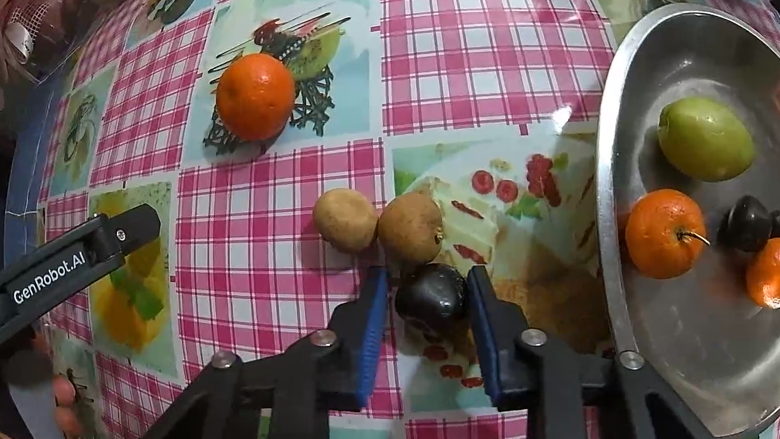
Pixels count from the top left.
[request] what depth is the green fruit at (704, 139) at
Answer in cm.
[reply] 9.8 cm
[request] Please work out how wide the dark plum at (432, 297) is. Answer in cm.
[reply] 2.5 cm
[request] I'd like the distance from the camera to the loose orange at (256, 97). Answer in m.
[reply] 0.121 m
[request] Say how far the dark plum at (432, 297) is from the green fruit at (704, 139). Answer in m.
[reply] 0.127 m
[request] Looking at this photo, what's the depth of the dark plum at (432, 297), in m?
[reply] 0.108 m
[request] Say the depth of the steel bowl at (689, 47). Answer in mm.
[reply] 125 mm
